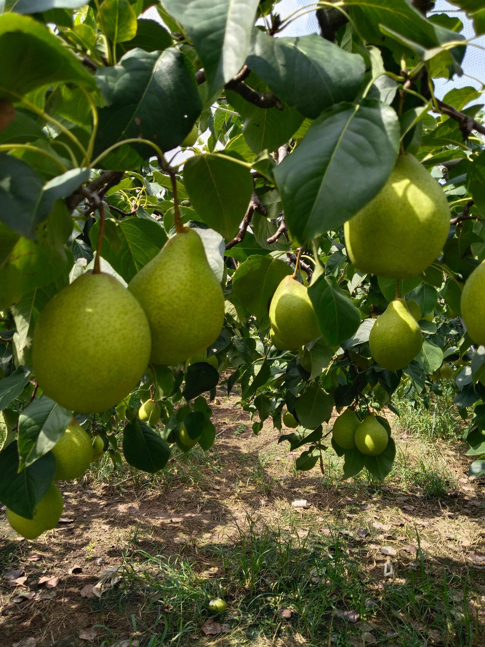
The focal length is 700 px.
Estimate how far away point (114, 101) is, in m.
0.490
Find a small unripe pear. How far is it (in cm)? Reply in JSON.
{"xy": [395, 337], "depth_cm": 82.2}
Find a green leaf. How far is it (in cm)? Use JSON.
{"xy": [335, 164], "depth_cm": 42.9}
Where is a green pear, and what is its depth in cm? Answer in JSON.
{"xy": [90, 344], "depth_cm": 43.1}
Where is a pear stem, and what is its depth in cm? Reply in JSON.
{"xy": [99, 241], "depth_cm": 46.7}
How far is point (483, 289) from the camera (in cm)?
51.0
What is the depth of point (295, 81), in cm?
47.0
